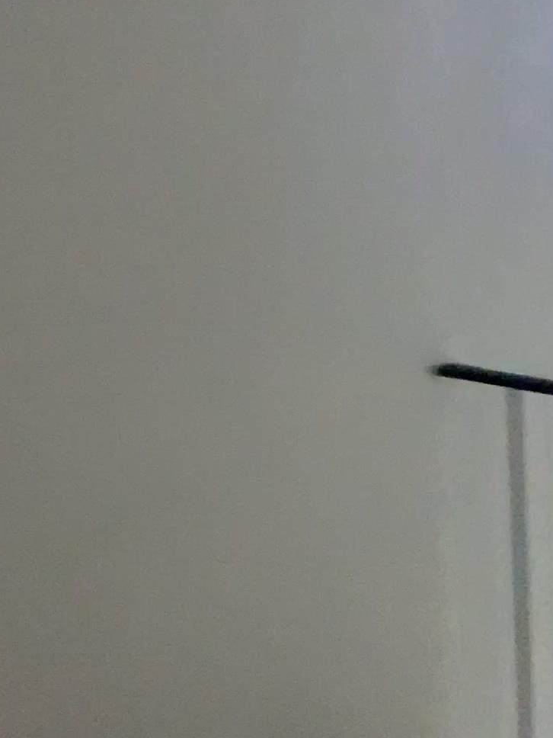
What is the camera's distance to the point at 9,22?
5.26 ft

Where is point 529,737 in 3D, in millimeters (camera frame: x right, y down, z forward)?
(540, 787, 2593)

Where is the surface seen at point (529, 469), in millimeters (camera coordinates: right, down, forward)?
(527, 208, 2515)

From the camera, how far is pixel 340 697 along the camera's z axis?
2227mm

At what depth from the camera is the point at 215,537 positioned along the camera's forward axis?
198 centimetres

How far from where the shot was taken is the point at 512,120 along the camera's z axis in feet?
7.58

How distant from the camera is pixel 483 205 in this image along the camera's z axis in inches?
90.3

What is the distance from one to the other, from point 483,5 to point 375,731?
138cm

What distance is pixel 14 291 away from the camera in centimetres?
167

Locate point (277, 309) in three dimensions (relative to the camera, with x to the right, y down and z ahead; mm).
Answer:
(2, -99, 1994)

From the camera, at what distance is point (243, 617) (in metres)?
2.04

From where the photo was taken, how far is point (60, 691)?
5.97ft

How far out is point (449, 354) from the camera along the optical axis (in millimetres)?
2291
